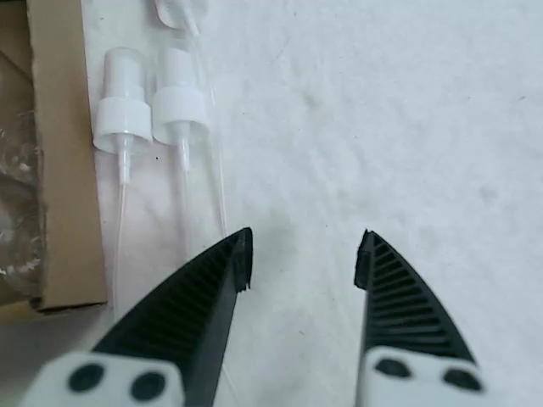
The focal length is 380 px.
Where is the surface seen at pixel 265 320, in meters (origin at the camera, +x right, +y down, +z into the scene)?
(-0.006, 0.049, 0.161)

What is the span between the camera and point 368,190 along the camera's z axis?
0.572 ft

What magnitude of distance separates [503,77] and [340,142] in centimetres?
8.9

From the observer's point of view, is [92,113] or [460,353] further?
[92,113]

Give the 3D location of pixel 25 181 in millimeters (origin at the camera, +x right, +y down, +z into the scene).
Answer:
(-110, -10, 166)

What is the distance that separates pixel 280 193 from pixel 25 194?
0.11m

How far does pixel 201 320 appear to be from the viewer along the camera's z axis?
94 mm

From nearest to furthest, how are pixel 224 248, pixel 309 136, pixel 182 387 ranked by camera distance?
pixel 182 387, pixel 224 248, pixel 309 136

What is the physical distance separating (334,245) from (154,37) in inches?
5.26

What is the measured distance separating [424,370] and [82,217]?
133 mm

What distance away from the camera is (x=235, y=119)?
7.12 inches

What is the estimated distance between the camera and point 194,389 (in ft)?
0.26

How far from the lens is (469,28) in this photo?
197 millimetres

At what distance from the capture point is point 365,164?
6.97 inches

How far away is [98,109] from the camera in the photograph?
0.539ft

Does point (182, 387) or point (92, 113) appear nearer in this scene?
point (182, 387)

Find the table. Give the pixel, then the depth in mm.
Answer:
(408, 127), 182 mm

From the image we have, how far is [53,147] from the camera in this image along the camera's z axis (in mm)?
134
